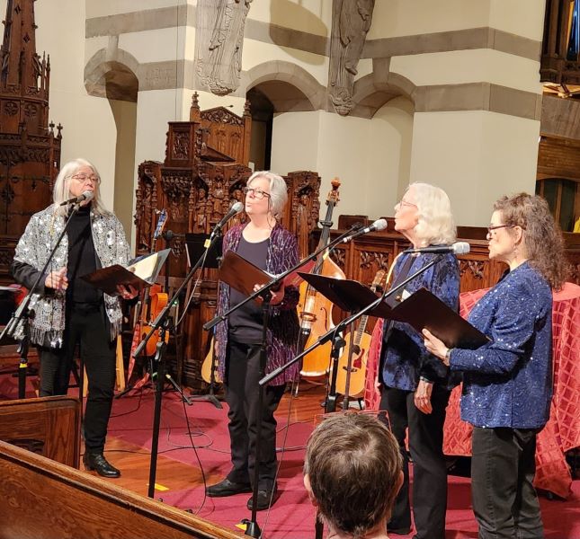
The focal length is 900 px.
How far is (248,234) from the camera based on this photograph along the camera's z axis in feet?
14.8

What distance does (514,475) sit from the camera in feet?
10.9

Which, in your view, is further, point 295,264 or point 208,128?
point 208,128

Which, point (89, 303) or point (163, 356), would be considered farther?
point (89, 303)

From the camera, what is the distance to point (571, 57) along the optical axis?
11391 mm

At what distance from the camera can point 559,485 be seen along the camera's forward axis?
491 centimetres

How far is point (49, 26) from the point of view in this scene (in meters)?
10.2

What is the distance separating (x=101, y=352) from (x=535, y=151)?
26.5 feet

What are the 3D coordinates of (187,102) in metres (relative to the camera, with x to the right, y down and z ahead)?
(-1.11, -1.81, 9.73)

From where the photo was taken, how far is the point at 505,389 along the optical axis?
3289 millimetres

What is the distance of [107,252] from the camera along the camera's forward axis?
468 centimetres

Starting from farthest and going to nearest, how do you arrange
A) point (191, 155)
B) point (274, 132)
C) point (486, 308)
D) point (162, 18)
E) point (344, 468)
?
point (274, 132)
point (162, 18)
point (191, 155)
point (486, 308)
point (344, 468)

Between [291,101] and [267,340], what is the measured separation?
772cm

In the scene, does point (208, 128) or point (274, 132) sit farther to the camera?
point (274, 132)

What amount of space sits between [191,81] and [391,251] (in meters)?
3.23

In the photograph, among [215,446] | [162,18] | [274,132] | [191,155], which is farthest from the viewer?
[274,132]

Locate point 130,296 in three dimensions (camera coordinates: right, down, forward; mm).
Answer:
(-795, 137, 4477)

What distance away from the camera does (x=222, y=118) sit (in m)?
9.62

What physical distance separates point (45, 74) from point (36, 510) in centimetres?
700

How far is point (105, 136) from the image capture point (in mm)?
10883

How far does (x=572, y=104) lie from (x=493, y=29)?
94.3 inches

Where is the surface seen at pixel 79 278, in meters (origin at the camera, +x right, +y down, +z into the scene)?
(-1.06, 0.04, 4.51)

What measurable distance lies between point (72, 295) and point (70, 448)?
4.72ft
